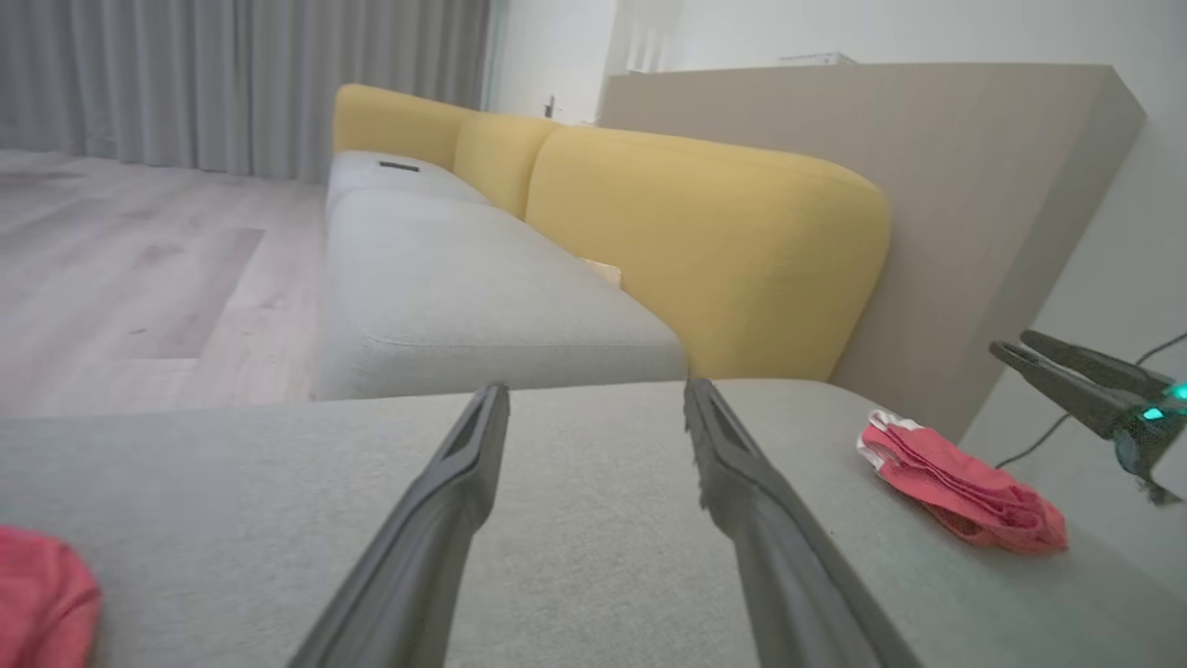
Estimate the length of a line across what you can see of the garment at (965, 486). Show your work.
True size ≈ 6.4 cm
Edge pixels: (943, 524), (980, 461)
Size in pixels = √((980 − 943)² + (524 − 461)²) = 73 px
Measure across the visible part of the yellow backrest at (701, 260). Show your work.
True size ≈ 42.4 cm
Edge pixels: (688, 355), (719, 143)
Size in pixels = √((719 − 688)² + (355 − 143)²) = 214 px
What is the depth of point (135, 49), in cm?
239.2
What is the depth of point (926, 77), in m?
0.785
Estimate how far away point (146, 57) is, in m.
2.417
